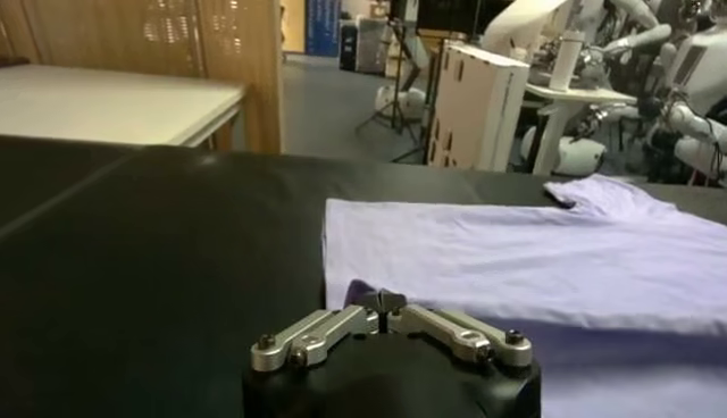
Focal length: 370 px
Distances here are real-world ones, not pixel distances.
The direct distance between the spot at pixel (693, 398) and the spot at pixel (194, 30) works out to 145 centimetres.
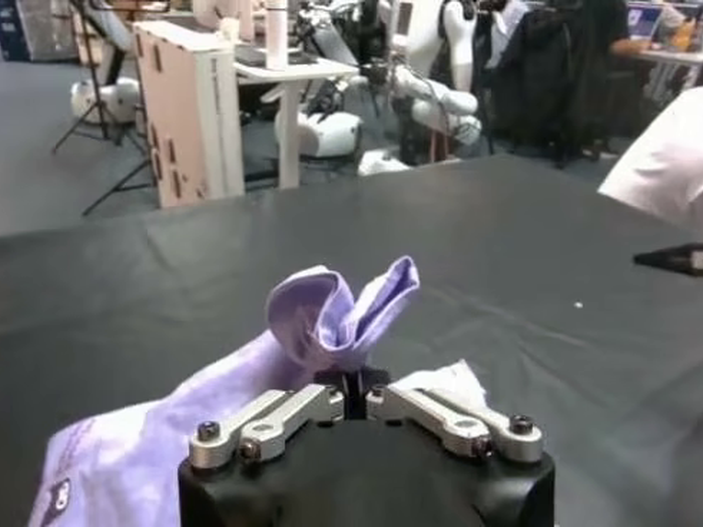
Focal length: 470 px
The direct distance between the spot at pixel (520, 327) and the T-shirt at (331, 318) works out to 29 centimetres.
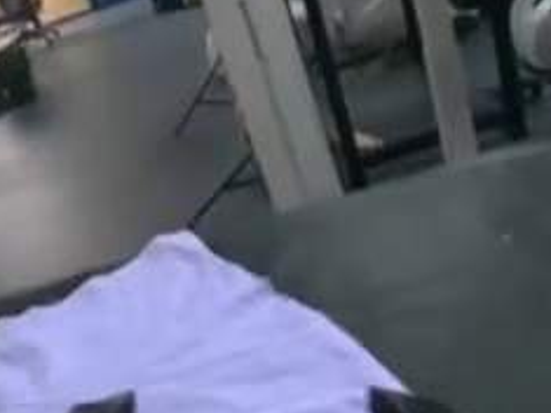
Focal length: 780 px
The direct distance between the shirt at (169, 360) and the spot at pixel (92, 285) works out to 12 centimetres.
